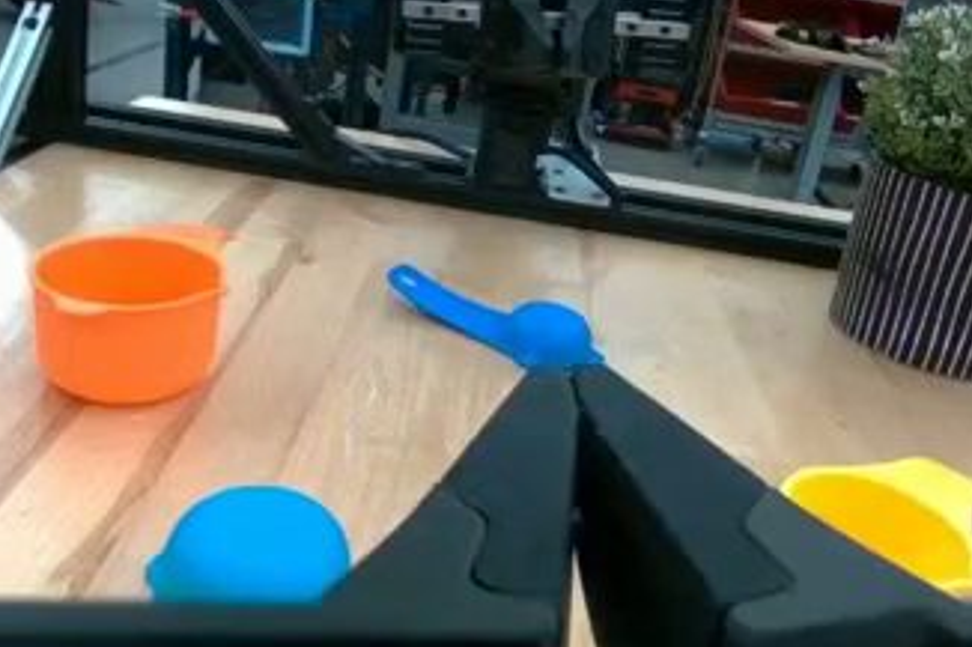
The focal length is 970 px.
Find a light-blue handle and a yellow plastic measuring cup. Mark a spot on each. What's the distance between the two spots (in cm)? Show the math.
Light-blue handle: at (469, 317), depth ≈ 54.8 cm
Yellow plastic measuring cup: at (898, 502), depth ≈ 37.8 cm
Difference in the image plane ≈ 18.0 cm
Depth difference = 54.8 - 37.8 = 17.0 cm
Distance = sqrt(difference in the image plane^2 + depth difference^2) = sqrt(18.0^2 + 17.0^2) = 24.8 cm
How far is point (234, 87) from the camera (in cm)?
289.9
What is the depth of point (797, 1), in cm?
417.7
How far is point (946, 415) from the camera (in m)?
0.54
